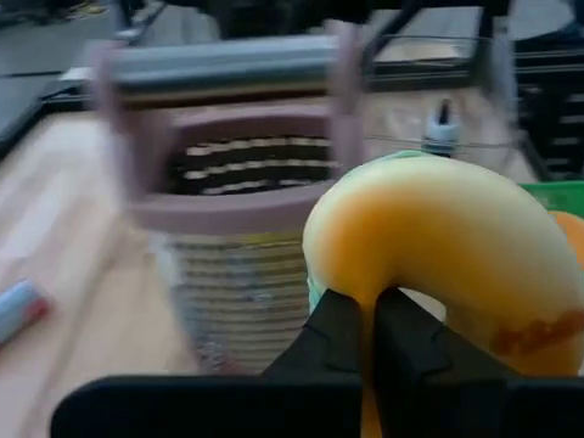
Report the depth value at the spot at pixel (391, 28). (Unit: millimetres) Roughly is fine. Number only. -> 572
Find the real distance, not the image one, between the spot at pixel (155, 309) and the spot at pixel (391, 28). (Unit: millimetres) Roughly is fine. Number only. -> 496
Is the spot at pixel (403, 234) farther from the camera than the spot at pixel (155, 309)? Return a boolean. -> false
Quick one: depth of the spot at pixel (46, 376) (millimetres)? Roughly is fine. Number only. -> 351
Is it the case that the spot at pixel (411, 332) lies farther from the camera than the spot at pixel (1, 282)? Return a boolean. -> false
